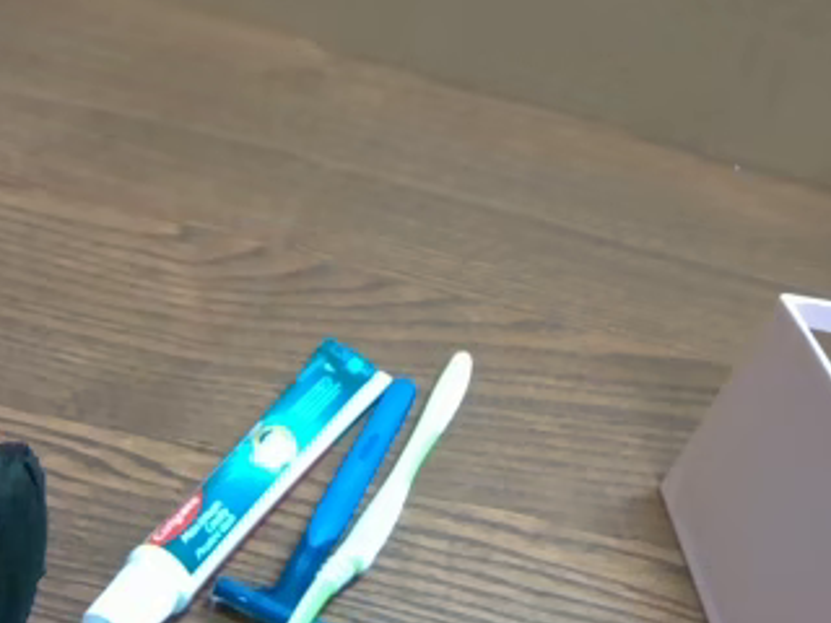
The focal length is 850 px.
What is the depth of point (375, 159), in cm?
49.0
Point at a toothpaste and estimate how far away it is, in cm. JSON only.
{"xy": [338, 385], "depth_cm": 31.7}
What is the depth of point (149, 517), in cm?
26.1
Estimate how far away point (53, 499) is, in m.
0.257
